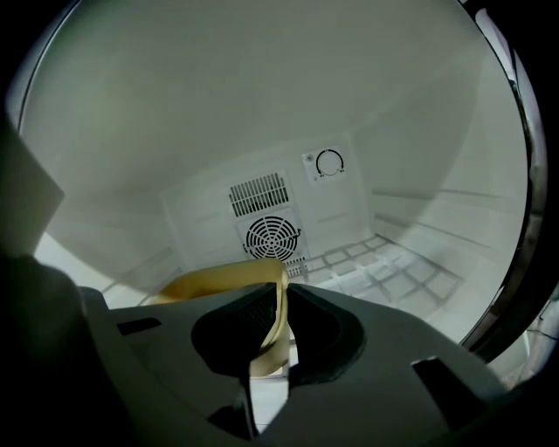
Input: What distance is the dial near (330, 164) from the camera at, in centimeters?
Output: The dial near (330, 164) sits about 20 cm away.
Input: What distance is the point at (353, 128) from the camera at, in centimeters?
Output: The point at (353, 128) sits about 17 cm away.
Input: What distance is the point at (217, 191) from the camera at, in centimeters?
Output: The point at (217, 191) sits about 20 cm away.
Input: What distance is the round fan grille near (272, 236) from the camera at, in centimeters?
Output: The round fan grille near (272, 236) sits about 21 cm away.
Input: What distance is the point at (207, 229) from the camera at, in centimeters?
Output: The point at (207, 229) sits about 21 cm away.
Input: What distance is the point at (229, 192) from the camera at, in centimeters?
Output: The point at (229, 192) sits about 20 cm away.
